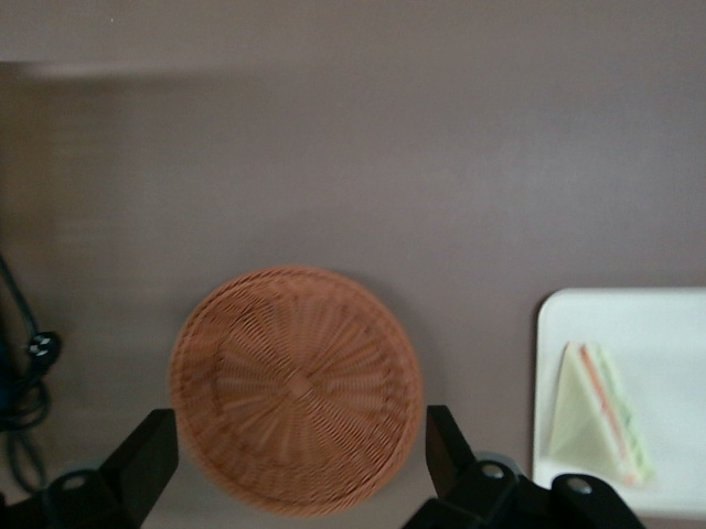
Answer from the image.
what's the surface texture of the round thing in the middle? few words Woven, wicker-like
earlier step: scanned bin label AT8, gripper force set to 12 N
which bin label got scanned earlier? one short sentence The scanned bin label was AT8.
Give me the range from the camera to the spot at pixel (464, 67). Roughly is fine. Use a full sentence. Looking through the camera, the spot at pixel (464, 67) is about 49 cm away.
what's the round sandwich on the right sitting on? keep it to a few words It's triangular, on a pale tray
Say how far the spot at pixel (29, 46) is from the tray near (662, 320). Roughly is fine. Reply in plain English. Straight-line distance, the spot at pixel (29, 46) to the tray near (662, 320): 83 cm.
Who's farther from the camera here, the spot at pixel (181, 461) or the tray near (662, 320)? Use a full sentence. From the camera's viewpoint, the farther of the spot at pixel (181, 461) and the tray near (662, 320) is the spot at pixel (181, 461).
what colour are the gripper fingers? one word Black
